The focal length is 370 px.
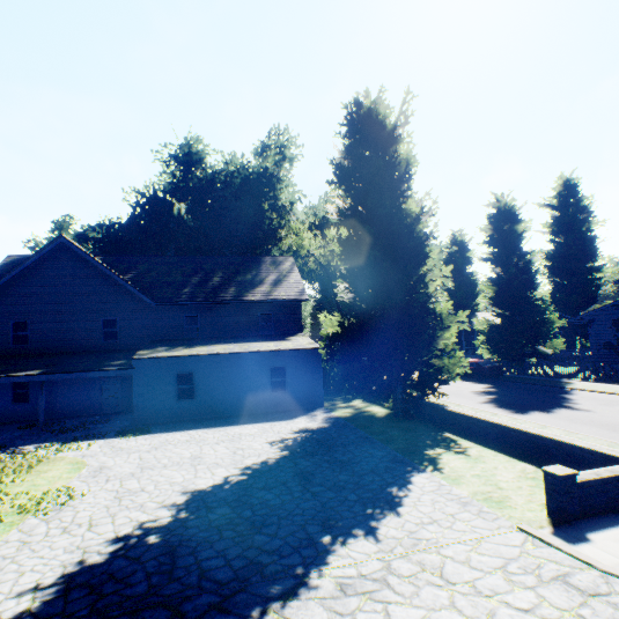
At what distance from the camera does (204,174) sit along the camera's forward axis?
3979 centimetres

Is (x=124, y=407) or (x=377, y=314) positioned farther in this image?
(x=124, y=407)

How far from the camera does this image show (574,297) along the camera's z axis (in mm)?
49669

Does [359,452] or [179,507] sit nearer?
[179,507]

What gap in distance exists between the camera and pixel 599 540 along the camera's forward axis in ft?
20.3

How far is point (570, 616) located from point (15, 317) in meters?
28.3

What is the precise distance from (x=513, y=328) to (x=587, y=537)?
28.3m

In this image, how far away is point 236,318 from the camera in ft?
84.4

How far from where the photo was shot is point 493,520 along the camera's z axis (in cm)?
727

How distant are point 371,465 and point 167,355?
1308cm

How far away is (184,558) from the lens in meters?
6.56

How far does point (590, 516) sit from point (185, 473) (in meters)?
10.1

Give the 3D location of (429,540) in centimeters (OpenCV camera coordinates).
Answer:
(221, 425, 665)

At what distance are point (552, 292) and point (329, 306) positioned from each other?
3791 centimetres

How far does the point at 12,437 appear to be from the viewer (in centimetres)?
1761

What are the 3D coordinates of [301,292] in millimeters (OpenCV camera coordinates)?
(-588, -1273, 27324)

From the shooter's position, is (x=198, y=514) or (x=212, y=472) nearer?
(x=198, y=514)

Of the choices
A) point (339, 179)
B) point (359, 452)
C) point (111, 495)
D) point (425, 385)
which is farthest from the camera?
point (339, 179)

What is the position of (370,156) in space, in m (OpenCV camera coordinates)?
(3.02, -7.50, 18.40)

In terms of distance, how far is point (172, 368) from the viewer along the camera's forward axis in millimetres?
19810

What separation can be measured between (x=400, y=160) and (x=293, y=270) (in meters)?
14.1

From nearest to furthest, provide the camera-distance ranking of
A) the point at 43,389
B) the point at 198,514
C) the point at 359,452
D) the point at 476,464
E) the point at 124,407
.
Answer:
the point at 198,514
the point at 476,464
the point at 359,452
the point at 43,389
the point at 124,407

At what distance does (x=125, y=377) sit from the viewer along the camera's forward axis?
23827mm
